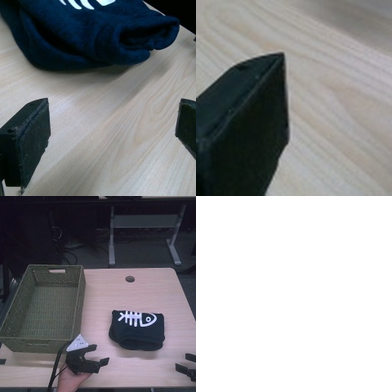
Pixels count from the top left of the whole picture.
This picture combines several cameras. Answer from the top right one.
Of the spot at pixel 221,81 and the spot at pixel 387,22, the one nearer the lens is the spot at pixel 221,81.
Relative to the camera, the spot at pixel 352,108 sits at a depth of 16.7 centimeters.
As far as I can tell, the spot at pixel 346,66 is 17.9 centimeters from the camera.
